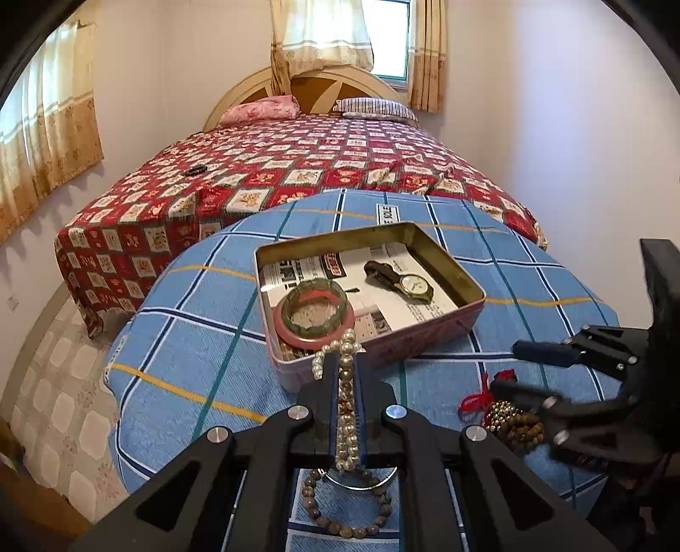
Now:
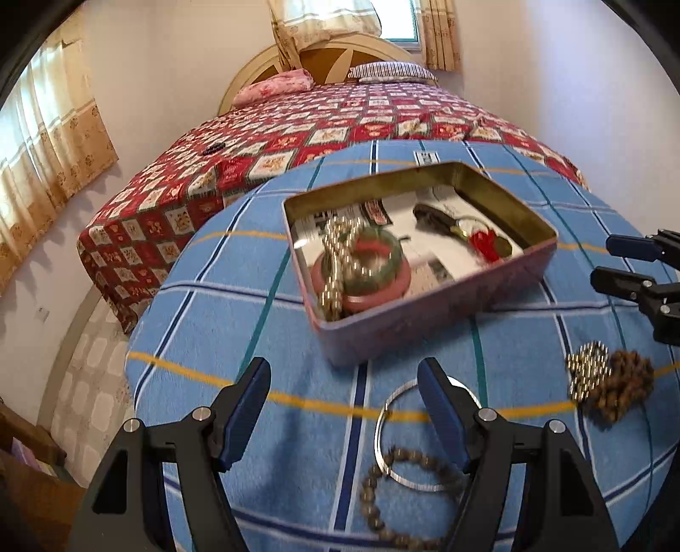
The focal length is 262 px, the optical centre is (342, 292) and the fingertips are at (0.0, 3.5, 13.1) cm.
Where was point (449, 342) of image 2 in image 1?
[379, 380]
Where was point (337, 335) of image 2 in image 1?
[290, 369]
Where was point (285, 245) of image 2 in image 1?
[253, 285]
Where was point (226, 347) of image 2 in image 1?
[201, 369]
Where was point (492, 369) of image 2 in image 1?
[413, 403]
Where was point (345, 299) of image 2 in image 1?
[298, 341]
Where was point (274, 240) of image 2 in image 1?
[245, 280]
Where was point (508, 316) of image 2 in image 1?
[433, 362]
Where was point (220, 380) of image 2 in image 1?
[195, 396]
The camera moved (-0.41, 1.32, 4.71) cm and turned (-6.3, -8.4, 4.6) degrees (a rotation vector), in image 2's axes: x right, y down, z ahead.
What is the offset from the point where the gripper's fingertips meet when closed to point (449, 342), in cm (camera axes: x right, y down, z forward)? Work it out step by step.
Match in image 1: (379, 380)
Lens distortion: too large to triangulate
Depth: about 16.3 cm
Right of the camera: about 7.1 cm
Down from the camera: about 3.4 cm
From the fingertips = (right, down, depth) - fingertips = (7.1, 3.4, 16.3) - (0.0, 3.5, 13.1) = (7.1, -0.1, 3.2) cm
Between the fingers? no
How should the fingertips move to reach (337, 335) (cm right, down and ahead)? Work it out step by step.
Match in image 1: (290, 369)
Lens distortion: small
Corrected for the turn = (290, 369) rotated by (6.3, 8.4, -4.6) degrees = (335, 340)
Shift in y = 340 - 335 = 5 px, too small to triangulate
Depth: about 13.6 cm
Right of the camera = (x - centre x) * depth / focal length = (337 - 342) * 13.6 / 262 = -0.3 cm
Down from the camera = (y - centre y) * depth / focal length = (335 - 292) * 13.6 / 262 = 2.2 cm
From the fingertips = (right, down, depth) - fingertips = (-0.3, 2.2, 13.6) - (0.0, 3.5, 13.1) = (-0.3, -1.3, 0.5) cm
Between the fingers? maybe
